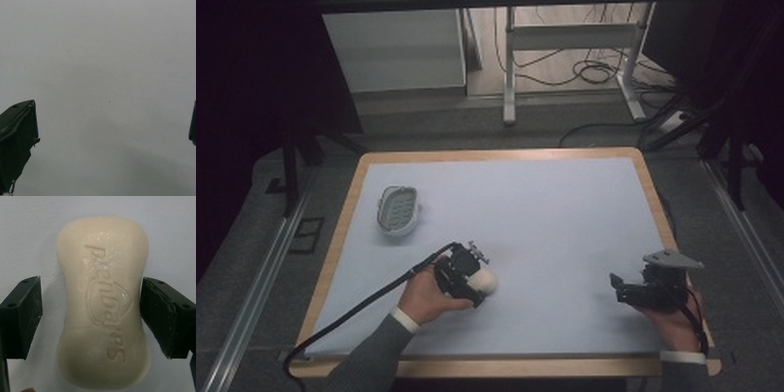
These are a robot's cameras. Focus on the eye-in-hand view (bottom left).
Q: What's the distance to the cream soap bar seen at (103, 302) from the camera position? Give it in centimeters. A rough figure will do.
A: 9 centimeters
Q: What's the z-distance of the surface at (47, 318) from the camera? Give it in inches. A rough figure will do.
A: 5 inches
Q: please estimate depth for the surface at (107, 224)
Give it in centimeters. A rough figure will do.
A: 9 centimeters
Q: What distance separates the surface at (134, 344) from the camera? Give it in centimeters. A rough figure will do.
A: 9 centimeters
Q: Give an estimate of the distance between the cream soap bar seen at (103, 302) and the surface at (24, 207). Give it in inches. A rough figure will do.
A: 3 inches
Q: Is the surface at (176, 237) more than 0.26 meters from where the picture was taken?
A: no
